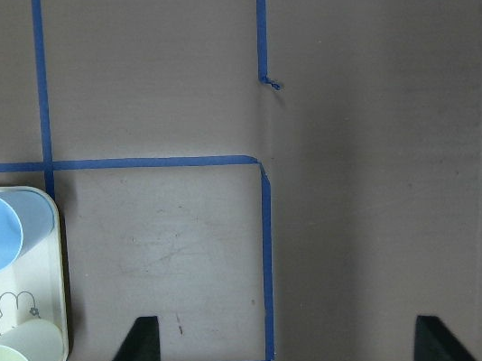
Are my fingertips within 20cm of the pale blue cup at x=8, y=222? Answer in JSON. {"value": false}
